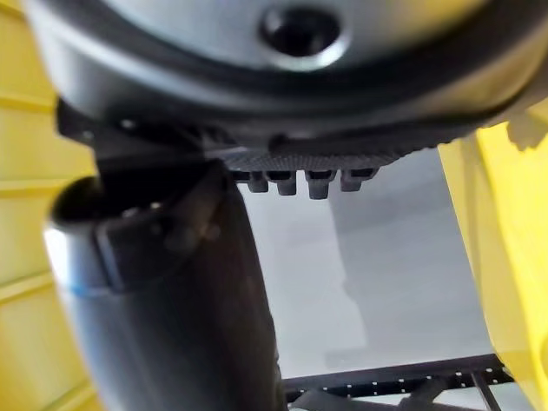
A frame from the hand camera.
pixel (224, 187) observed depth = 2.8 inches
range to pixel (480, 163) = 5.8 inches
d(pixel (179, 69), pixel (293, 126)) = 1.0 inches
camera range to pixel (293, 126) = 2.5 inches
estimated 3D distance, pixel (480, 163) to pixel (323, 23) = 5.8 inches
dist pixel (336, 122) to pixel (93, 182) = 2.3 inches
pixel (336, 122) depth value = 2.4 inches
